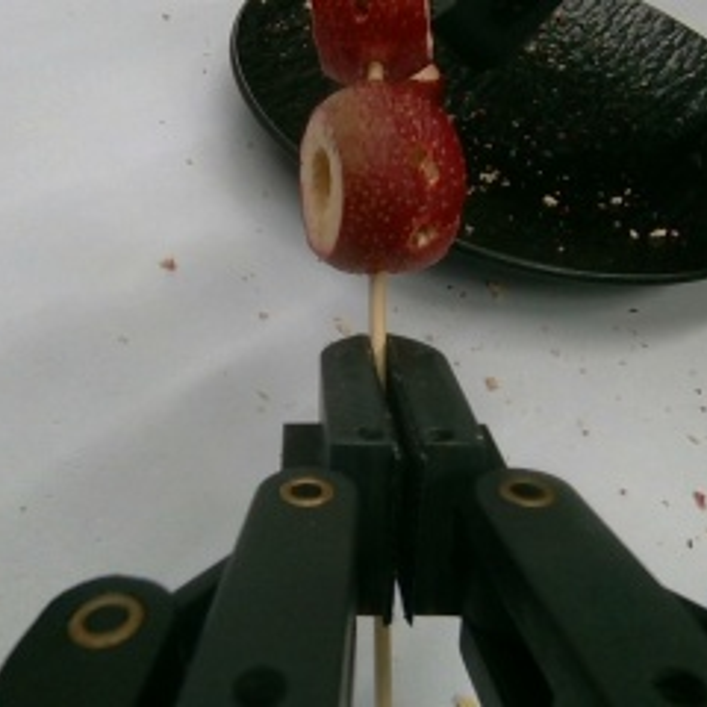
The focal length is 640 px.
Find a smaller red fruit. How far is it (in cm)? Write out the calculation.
Position in the image: (381, 145)
Edges: (382, 83), (382, 269)
Span in pixels = 269 - 83 = 186 px
True span: about 2.3 cm
Distance = focal length * true span / span in pixels = 640 * 2.3 / 186 = 7.9 cm
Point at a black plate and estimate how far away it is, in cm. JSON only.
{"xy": [637, 163], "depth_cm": 23.0}
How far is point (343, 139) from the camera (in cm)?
7.9
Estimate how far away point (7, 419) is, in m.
0.149
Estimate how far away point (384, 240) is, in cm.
8.1
